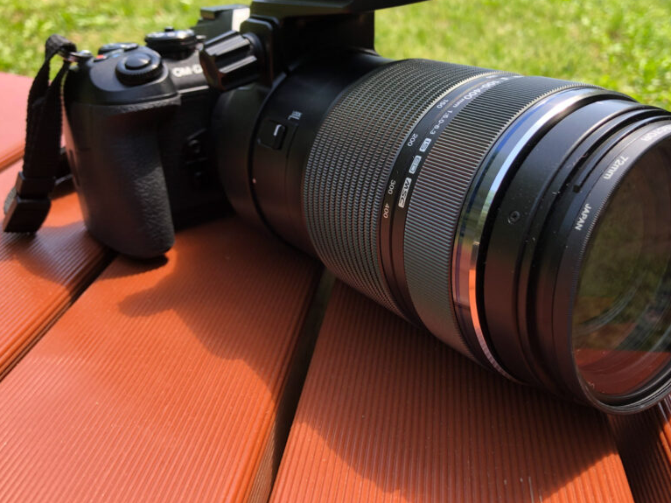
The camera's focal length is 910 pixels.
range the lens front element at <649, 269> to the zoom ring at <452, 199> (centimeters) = 7
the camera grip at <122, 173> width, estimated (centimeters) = 3
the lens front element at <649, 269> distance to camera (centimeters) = 28
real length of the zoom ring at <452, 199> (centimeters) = 7
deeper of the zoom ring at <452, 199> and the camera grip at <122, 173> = camera grip
